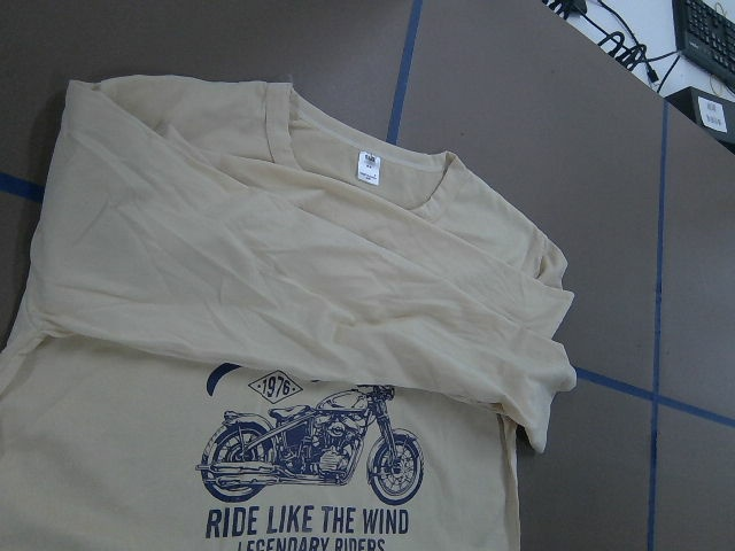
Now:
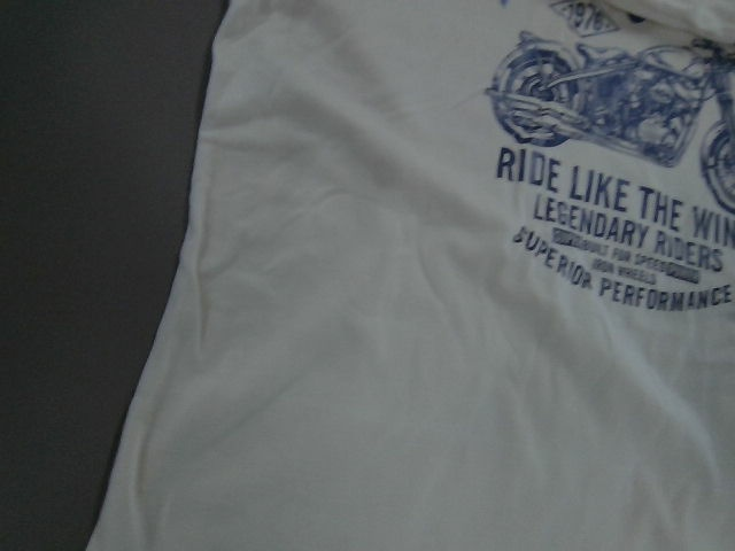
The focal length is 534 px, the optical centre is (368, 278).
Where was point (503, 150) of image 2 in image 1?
[211, 512]
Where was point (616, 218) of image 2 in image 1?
[304, 538]
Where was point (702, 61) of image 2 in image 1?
[365, 396]
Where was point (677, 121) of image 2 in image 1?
[348, 447]
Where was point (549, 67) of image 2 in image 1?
[248, 435]
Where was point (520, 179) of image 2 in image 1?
[225, 534]
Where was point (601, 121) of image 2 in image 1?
[290, 464]
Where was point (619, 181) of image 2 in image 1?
[306, 508]
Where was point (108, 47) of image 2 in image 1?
out of view
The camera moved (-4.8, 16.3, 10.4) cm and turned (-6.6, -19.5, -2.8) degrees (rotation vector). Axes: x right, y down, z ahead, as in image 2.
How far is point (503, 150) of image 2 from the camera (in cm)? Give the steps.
In image 1: (211, 512)
Lens distortion: small
Without the rotation = (211, 512) rotated by (6.6, 19.5, 2.8) degrees = (391, 431)
Parallax in y = 431 − 150 = 281 px
Pixels from centre = 431 − 278 = 153 px
Depth = (focal length × move down − pixels from centre × move ahead) / parallax = (534 × 16.3 − 153 × 10.4) / 281 = (8704.2 − 1591.2) / 281 = 7113 / 281 = 25.3 cm
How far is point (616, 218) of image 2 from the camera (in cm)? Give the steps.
In image 1: (304, 538)
Lens distortion: small
Without the rotation = (304, 538) rotated by (6.6, 19.5, 2.8) degrees = (476, 469)
Parallax in y = 469 − 218 = 251 px
Pixels from centre = 469 − 278 = 191 px
Depth = (focal length × move down − pixels from centre × move ahead) / parallax = (534 × 16.3 − 191 × 10.4) / 251 = (8704.2 − 1986.4) / 251 = 6717.8 / 251 = 26.8 cm
